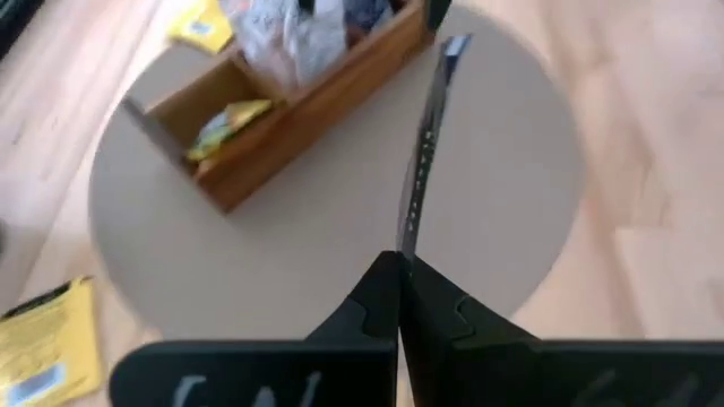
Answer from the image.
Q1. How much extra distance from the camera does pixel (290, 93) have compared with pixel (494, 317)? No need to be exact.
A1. 18 cm

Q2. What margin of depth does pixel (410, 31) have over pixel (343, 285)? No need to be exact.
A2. 6 cm

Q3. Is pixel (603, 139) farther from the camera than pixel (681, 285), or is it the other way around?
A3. pixel (603, 139)

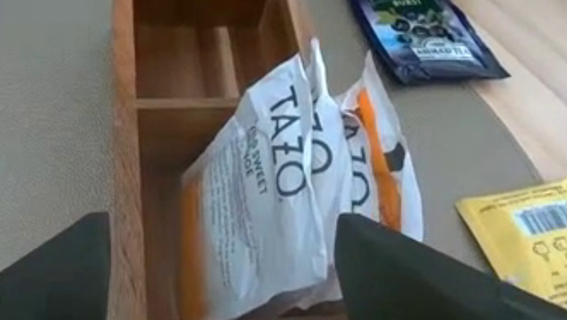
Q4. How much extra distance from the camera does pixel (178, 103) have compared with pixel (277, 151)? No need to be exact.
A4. 3 cm

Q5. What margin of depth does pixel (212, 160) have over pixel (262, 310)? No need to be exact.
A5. 3 cm

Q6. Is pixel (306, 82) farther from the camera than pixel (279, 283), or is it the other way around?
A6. pixel (306, 82)

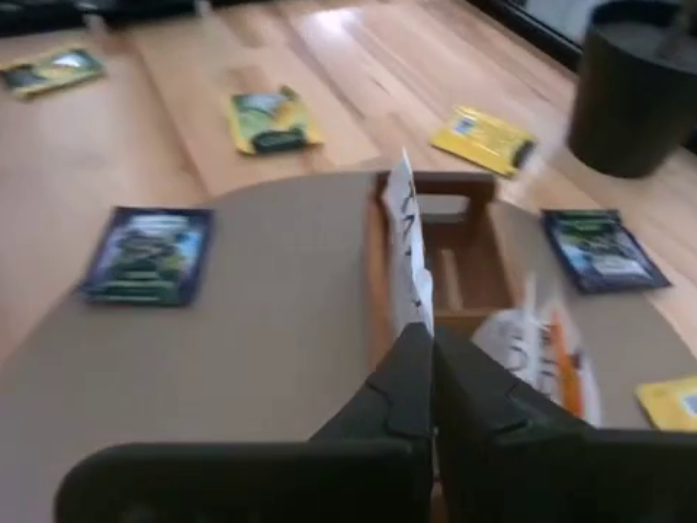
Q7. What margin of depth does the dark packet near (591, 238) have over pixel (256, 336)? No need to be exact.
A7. 4 cm

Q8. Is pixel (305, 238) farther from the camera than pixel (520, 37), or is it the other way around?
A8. pixel (520, 37)

